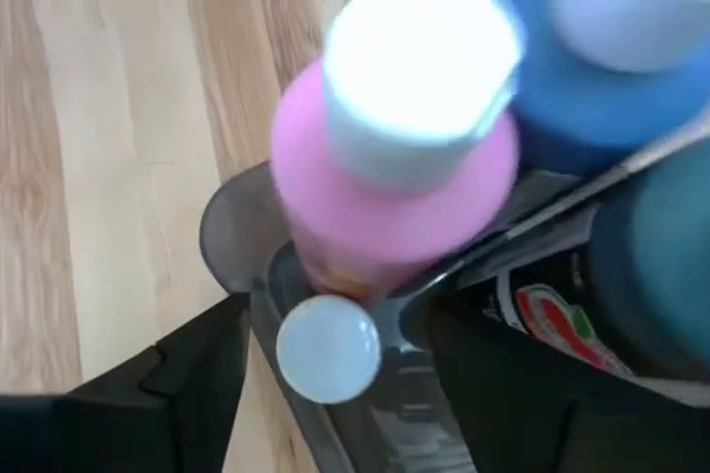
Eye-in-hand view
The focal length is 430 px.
move needed by the fingertips to reach the small yellow bottle at (329,348), gripper frame
left 0.3 cm, then down 1.2 cm, then forward 0.0 cm

From the wrist cam's point of view, where is the blue bottle at (630,79) relative to the gripper's aim, horizontally and vertically?
right 4.5 cm, then up 5.6 cm

